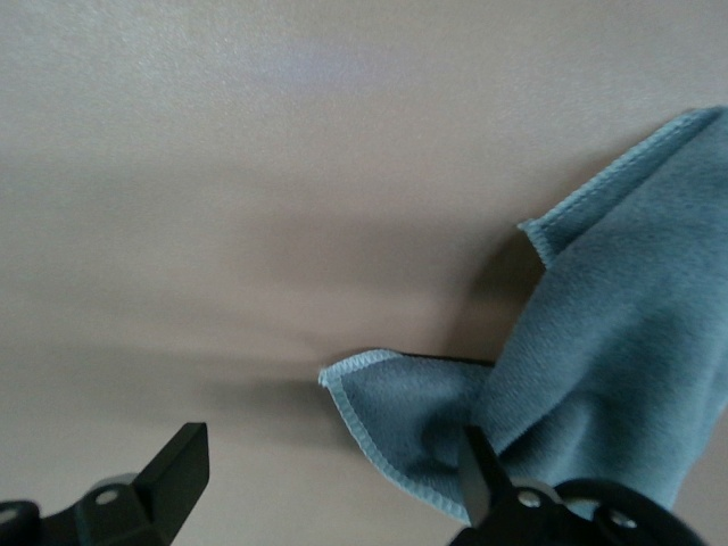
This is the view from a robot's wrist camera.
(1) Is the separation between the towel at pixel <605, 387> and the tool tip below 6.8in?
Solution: Yes.
